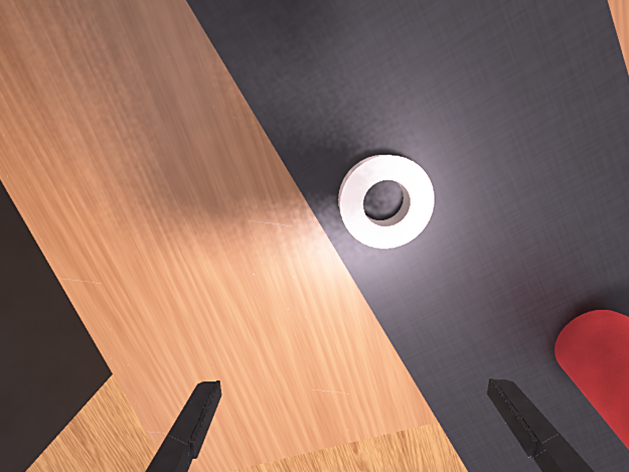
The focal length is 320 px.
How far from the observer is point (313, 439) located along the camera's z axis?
292mm

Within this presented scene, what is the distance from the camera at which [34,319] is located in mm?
475

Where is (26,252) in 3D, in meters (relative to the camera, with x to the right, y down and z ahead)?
(-0.444, 0.025, 0.492)

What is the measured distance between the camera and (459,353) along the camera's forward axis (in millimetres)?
264

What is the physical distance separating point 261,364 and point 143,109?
0.216m

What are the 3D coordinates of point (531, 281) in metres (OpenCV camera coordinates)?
(0.171, 0.036, 0.246)

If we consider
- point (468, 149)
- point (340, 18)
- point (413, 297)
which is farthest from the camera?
point (413, 297)

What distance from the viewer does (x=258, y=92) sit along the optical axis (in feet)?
0.690

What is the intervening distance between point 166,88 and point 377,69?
140 mm

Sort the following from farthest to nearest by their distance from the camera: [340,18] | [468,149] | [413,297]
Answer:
[413,297], [468,149], [340,18]

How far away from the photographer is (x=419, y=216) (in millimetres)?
213

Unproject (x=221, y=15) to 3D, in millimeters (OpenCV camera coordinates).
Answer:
(-58, -138, 198)

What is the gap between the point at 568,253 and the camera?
9.40 inches

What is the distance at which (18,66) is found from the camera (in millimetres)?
209

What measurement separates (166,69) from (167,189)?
7.9 centimetres

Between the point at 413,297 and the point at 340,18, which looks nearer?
the point at 340,18

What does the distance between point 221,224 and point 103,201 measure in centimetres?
8.7

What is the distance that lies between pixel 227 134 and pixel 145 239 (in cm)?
10.2

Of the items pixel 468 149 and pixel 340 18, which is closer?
pixel 340 18

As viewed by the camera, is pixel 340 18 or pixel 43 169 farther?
pixel 43 169

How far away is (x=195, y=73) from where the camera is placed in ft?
0.684

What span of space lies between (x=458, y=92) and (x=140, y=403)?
14.09 inches

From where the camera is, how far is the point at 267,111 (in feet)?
0.701
